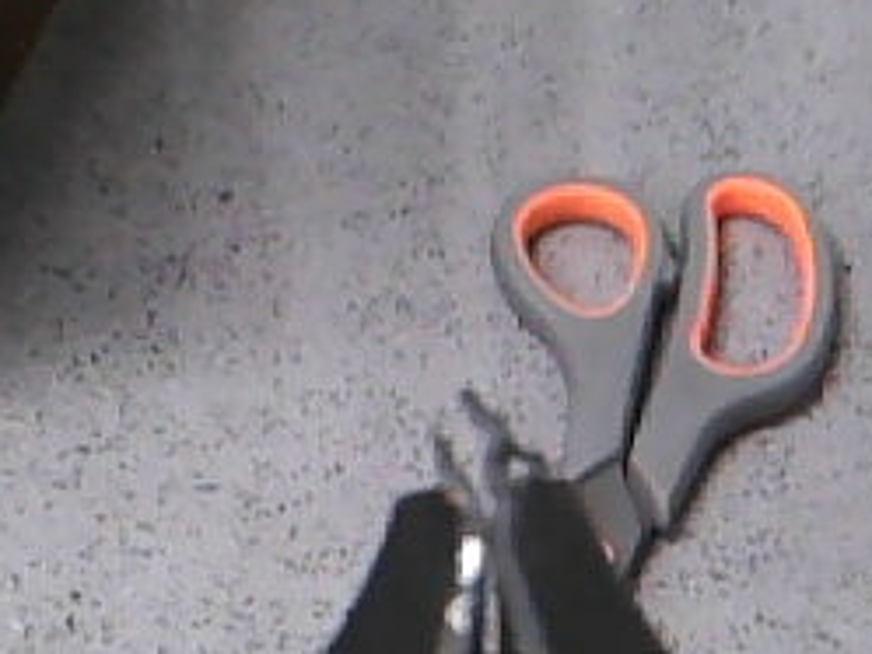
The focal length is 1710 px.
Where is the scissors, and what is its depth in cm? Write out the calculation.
Pixel: (656, 393)
Edge pixels: (569, 385), (837, 305)
Apparent span = sqrt((837 - 569)^2 + (385 - 305)^2) = 280 px
True span: about 6.2 cm
Depth = focal length * true span / apparent span = 1710 * 6.2 / 280 = 37.9 cm
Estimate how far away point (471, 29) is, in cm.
46.6
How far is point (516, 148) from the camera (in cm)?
42.8
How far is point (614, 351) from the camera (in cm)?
36.2
